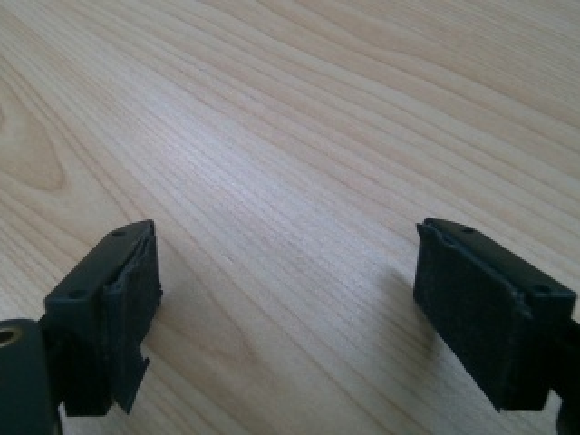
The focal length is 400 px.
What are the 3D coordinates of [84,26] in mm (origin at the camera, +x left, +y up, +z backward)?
(89, 83, -162)

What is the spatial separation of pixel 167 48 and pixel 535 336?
0.516ft

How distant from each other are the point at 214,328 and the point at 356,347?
0.038 meters

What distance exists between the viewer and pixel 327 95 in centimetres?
15.3

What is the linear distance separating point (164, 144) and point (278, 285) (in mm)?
64

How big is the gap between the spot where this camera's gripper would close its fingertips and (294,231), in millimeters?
10

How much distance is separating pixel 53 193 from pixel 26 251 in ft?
0.068

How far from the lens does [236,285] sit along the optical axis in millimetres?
112

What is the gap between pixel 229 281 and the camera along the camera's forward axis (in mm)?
112

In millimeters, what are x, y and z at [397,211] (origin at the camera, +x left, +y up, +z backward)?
(-34, 2, -130)

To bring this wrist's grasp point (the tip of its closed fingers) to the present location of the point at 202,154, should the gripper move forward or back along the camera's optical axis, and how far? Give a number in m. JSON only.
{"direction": "forward", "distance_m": 0.021}

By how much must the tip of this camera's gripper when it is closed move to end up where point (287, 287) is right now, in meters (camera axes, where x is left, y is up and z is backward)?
(0.000, -0.014, -0.001)

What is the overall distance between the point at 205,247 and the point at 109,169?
0.146 ft

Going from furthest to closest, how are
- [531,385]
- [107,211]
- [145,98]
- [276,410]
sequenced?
[145,98]
[107,211]
[276,410]
[531,385]

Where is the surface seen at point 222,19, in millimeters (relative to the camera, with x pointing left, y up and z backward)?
(30, 88, -171)

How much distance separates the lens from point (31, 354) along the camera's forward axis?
0.052 metres

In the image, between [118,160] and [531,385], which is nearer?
[531,385]

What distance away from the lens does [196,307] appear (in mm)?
108

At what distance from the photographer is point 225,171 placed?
131 mm

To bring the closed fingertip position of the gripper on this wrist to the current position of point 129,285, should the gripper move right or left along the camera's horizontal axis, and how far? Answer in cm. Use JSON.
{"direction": "left", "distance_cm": 2.7}

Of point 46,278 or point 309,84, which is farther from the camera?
point 309,84

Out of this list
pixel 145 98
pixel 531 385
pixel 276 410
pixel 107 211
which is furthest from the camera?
pixel 145 98

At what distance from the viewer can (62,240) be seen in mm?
113

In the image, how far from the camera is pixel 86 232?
0.115 metres

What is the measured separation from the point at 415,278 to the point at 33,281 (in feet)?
0.352

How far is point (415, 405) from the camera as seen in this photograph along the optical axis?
0.102 m
